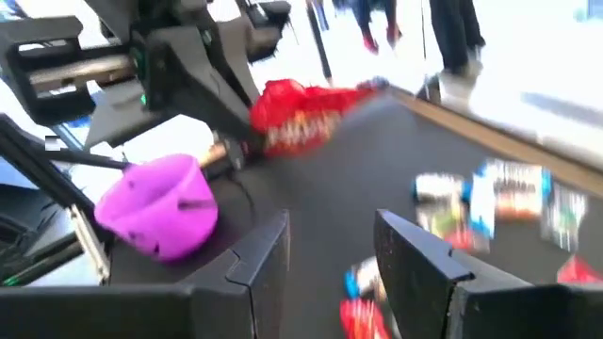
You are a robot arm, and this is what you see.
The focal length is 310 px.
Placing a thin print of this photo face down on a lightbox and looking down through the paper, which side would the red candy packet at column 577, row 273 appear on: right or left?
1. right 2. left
2
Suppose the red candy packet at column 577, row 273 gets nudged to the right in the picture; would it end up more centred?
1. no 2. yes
1
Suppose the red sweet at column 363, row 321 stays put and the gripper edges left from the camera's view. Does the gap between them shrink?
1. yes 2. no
2
